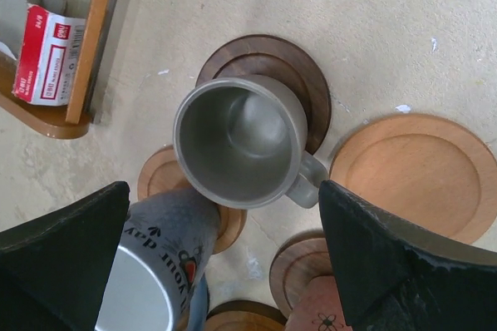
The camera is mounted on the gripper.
Does reaching the grey cup located at (171, 227) mean moving the hand left or right?
=> Looks like left.
